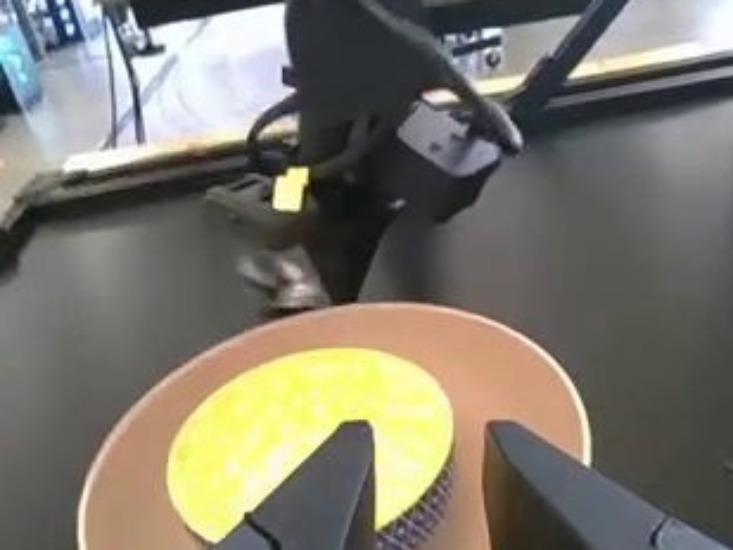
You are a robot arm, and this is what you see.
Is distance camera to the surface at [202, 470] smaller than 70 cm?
yes
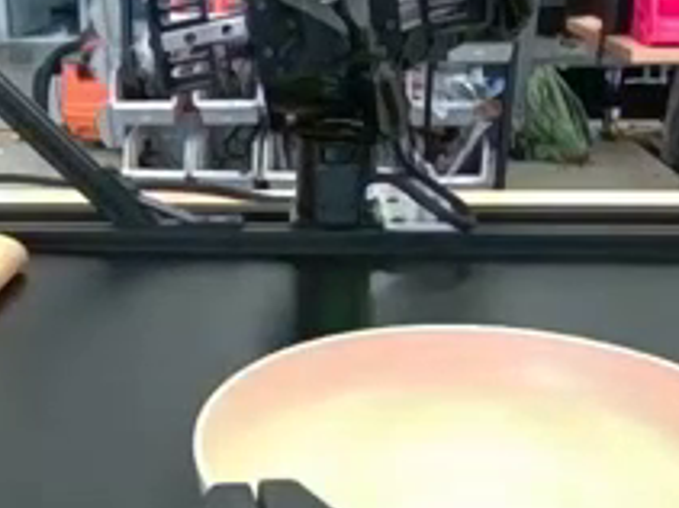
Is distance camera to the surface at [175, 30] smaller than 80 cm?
yes
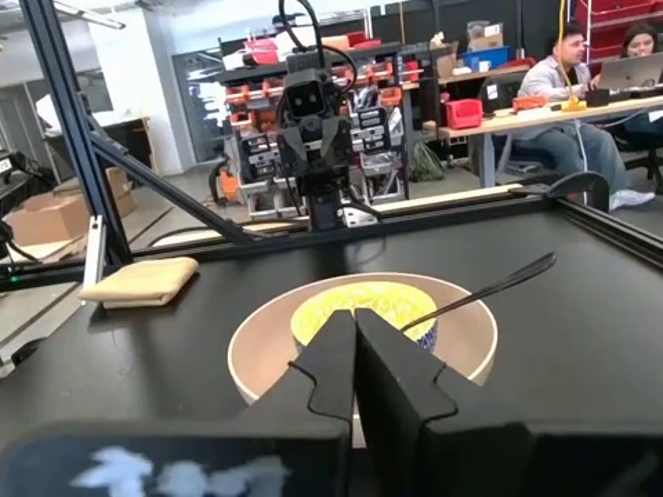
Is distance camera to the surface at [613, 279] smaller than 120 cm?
yes
